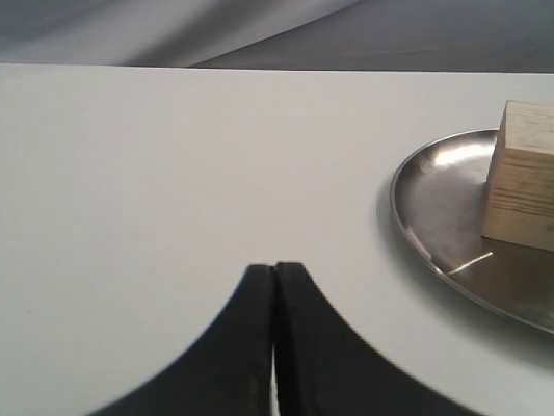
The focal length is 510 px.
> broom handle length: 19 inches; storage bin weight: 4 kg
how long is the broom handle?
19 inches
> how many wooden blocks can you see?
there's one wooden block in view.
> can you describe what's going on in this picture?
a white tabletop fills most of the view, with a round, shiny dark metal dish partly in frame on the right and a wooden block sitting in it. the dark fingers of a gripper poke up from the bottom edge. behind the table there's a plain grey background.
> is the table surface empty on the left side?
yes, it's empty there.
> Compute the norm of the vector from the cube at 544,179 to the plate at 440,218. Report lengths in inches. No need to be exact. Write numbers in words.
three inches
